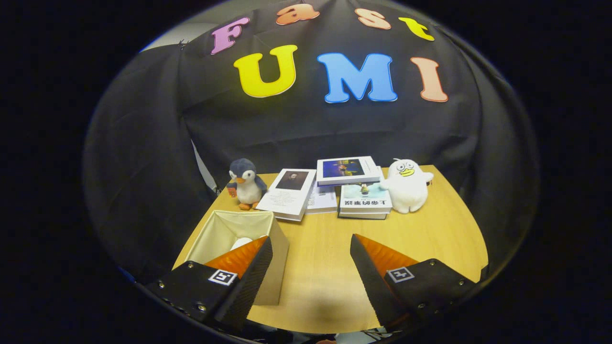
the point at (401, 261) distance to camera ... 82 mm
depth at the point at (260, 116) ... 756 mm
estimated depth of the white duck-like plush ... 445 mm
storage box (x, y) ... (279, 248)
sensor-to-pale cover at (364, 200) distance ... 480 mm
